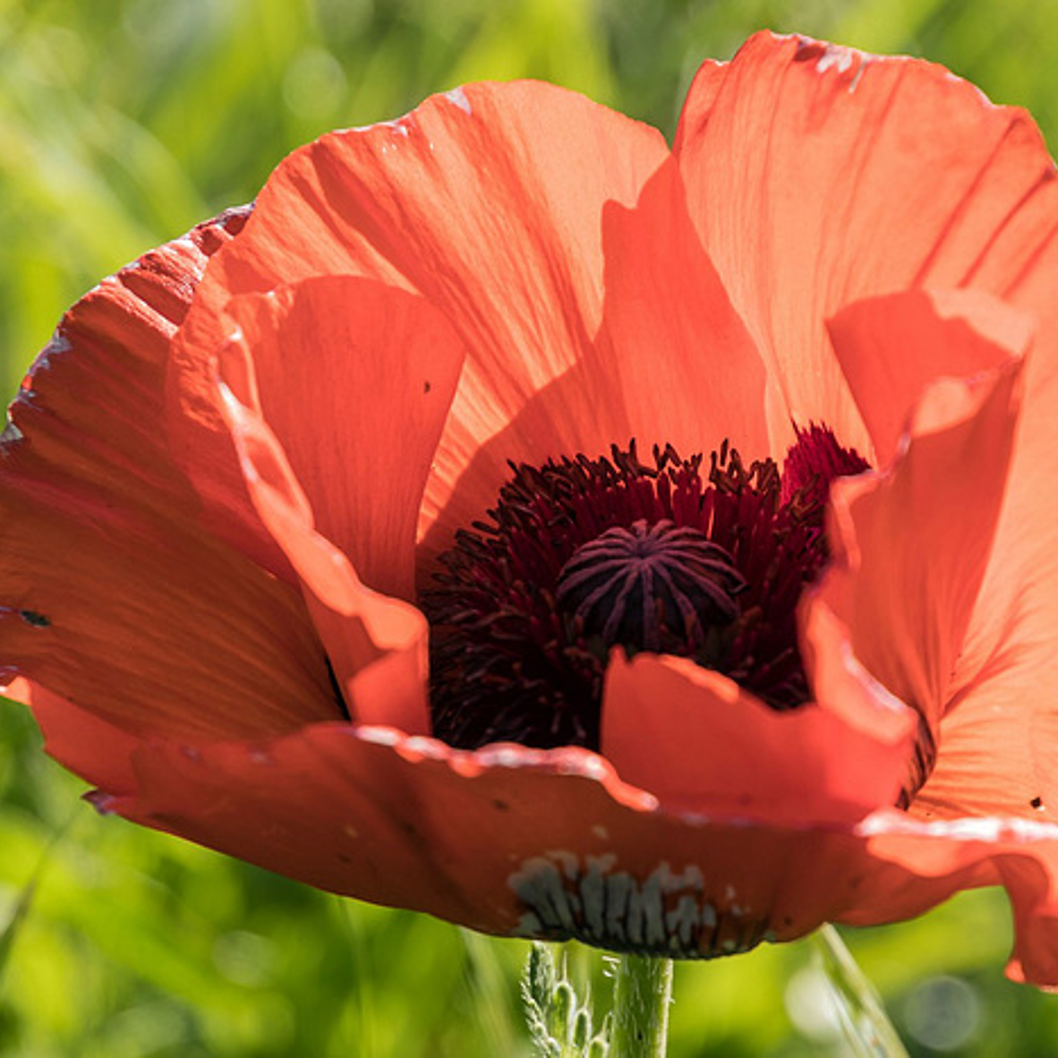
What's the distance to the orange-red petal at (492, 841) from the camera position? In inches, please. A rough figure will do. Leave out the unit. 9
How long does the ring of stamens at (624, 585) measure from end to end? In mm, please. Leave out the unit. 47
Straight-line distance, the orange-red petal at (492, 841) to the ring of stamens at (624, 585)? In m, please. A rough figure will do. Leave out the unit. 0.06
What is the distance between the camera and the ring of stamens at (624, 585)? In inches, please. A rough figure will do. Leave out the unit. 11
